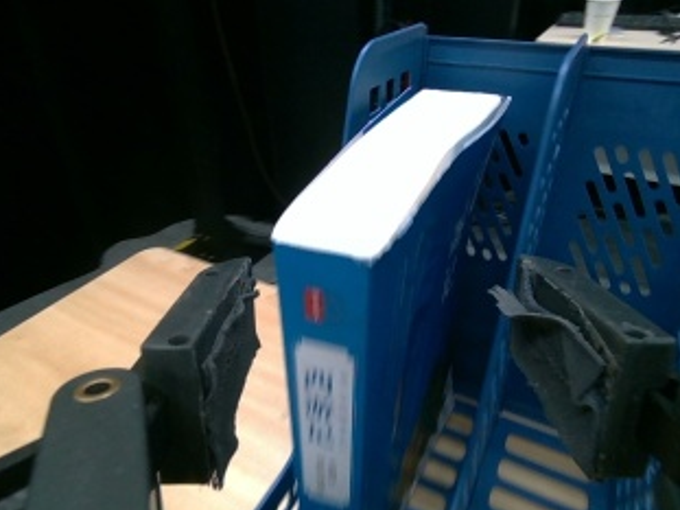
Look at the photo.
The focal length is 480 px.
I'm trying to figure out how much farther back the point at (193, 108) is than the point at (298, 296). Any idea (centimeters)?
127.9 cm

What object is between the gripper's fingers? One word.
Book

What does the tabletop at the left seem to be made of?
It seems to be made of light wood.

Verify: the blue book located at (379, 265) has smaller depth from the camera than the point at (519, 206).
yes

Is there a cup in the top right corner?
Yes, there is.

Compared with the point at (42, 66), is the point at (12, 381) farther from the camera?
no

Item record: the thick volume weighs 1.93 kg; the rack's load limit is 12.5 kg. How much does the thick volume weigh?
1.93 kg

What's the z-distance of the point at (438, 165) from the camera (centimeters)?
17.6 cm

